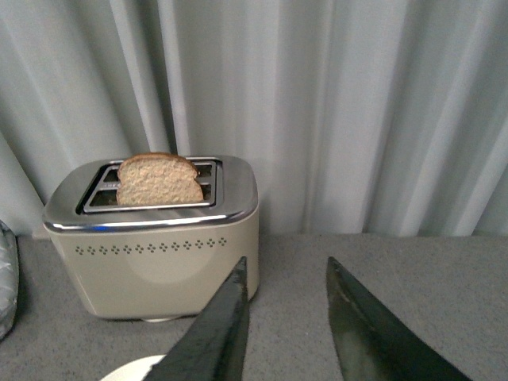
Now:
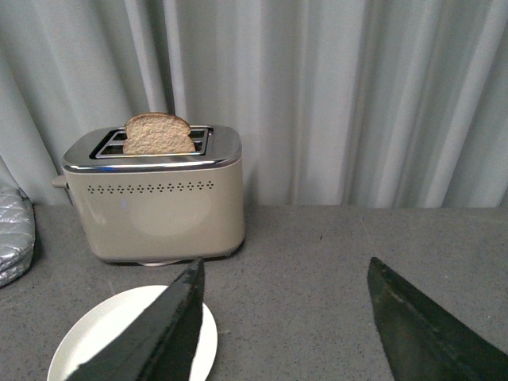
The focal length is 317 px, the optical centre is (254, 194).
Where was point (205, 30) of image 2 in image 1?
[209, 41]
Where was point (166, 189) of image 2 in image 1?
[170, 248]
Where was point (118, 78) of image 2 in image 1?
[108, 99]
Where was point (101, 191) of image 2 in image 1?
[92, 252]
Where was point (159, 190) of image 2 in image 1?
[162, 249]
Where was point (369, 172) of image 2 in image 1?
[393, 197]
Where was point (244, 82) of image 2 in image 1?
[256, 102]
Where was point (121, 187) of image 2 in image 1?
[115, 248]
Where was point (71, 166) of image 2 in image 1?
[54, 224]
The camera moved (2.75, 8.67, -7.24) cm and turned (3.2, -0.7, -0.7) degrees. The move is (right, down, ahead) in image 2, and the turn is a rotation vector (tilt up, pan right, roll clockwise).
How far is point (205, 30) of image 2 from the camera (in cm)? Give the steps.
Same point in image 1: (209, 41)
Lens distortion: small
With the camera's turn undone = (209, 41) rotated by (-3.2, 0.7, 0.7) degrees = (216, 62)
Shift in y = 62 - 30 = 32 px
Pixels from centre = 62 - 194 = -132 px
Depth = (focal length × move down - pixels from centre × move ahead) / shift = (317 × 8.67 - (-132) × (-7.24)) / 32 = (2748.39 - 955.68) / 32 = 1792.71 / 32 = 56.0 cm
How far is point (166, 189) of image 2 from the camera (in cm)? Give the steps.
Same point in image 1: (170, 248)
Lens distortion: small
With the camera's turn undone = (170, 248) rotated by (-3.2, 0.7, 0.7) degrees = (172, 265)
Shift in y = 265 - 189 = 76 px
Pixels from centre = 265 - 194 = 71 px
Depth = (focal length × move down - pixels from centre × move ahead) / shift = (317 × 8.67 - 71 × (-7.24)) / 76 = (2748.39 - (-514.04)) / 76 = 3262.43 / 76 = 42.9 cm
